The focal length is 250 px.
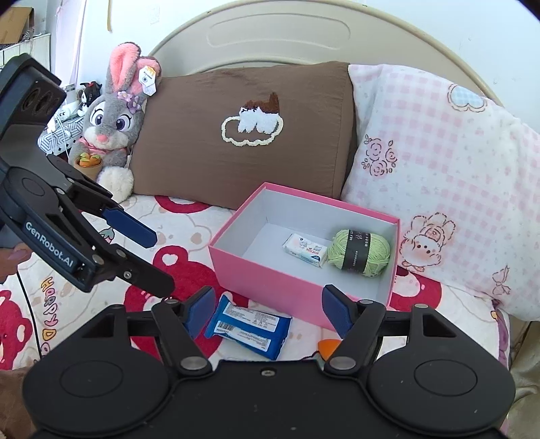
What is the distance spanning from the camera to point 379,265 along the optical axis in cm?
41.7

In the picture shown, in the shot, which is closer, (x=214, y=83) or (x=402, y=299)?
(x=402, y=299)

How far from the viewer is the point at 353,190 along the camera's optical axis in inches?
18.96

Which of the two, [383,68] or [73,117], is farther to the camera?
[73,117]

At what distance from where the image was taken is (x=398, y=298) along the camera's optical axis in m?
0.418

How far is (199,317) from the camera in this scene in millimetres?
112

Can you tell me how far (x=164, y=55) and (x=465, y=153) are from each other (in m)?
0.891

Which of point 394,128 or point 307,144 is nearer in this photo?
point 394,128

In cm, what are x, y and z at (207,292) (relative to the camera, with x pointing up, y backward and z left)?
(-3.0, -12.3, 3.1)

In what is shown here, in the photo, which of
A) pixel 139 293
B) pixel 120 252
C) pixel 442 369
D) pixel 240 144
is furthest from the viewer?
pixel 240 144

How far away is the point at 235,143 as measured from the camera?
517 mm

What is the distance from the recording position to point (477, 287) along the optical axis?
38.8cm

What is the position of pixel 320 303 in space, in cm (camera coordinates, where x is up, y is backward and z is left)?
(-9.9, -34.7, -7.6)

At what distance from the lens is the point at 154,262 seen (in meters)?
0.501

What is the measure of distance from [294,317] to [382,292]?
0.501ft

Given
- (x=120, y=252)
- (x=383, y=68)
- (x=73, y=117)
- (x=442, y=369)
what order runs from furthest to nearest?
(x=73, y=117) > (x=383, y=68) > (x=120, y=252) > (x=442, y=369)

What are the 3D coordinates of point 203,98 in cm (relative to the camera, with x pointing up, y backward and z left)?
(34.2, -55.4, 16.0)

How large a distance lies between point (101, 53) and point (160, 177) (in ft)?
3.759

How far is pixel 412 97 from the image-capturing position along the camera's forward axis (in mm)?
326

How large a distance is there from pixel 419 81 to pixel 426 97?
0.031 m

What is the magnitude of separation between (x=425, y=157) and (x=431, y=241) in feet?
0.537

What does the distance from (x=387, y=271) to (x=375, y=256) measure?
3.7 cm

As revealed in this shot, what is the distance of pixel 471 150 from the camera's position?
12.09 inches
